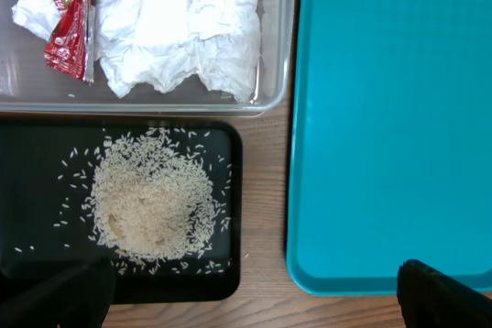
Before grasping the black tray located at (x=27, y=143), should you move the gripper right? nope
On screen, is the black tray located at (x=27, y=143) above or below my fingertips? above
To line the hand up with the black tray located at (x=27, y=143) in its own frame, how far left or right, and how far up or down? 236 millimetres left and 40 millimetres down
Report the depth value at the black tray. 304 millimetres
